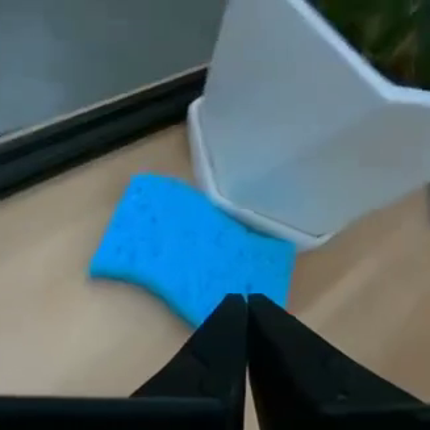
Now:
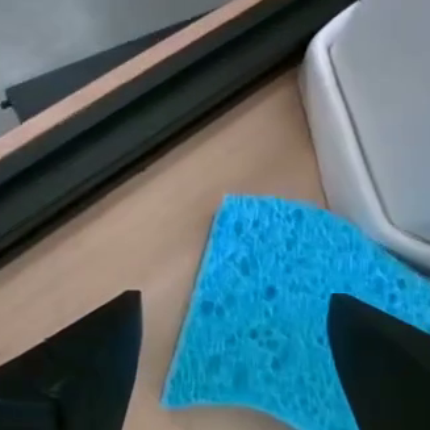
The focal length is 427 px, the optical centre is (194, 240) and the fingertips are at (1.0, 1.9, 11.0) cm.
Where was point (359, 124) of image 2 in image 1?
[209, 143]
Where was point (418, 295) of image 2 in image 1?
[235, 233]
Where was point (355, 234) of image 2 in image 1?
[201, 200]
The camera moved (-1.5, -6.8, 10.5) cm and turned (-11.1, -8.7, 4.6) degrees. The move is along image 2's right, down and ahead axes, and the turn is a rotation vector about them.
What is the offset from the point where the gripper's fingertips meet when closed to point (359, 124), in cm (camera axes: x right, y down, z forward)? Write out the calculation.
Match in image 1: (209, 143)
Lens distortion: small
With the camera's turn undone = (209, 143) rotated by (11.1, 8.7, -4.6) degrees = (266, 45)
Parallax in x = 266 - 359 = -93 px
Pixels from centre = 266 - 194 = 72 px
Depth = (focal length * move right - pixels from centre * move ahead) / parallax = (427 * (-1.5) - 72 * 10.5) / (-93) = (-640.5 - 756) / (-93) = -1396.5 / (-93) = 15.0 cm
Right of the camera = (x - centre x) * depth / focal length = (359 - 194) * 15.0 / 427 = 5.8 cm
Down from the camera = (y - centre y) * depth / focal length = (124 - 240) * 15.0 / 427 = -4.1 cm
Offset = (right, down, depth) - fingertips = (5.8, -4.1, 15.0) - (1.0, 1.9, 11.0) = (4.8, -6.0, 4.0) cm
Between the fingers? no
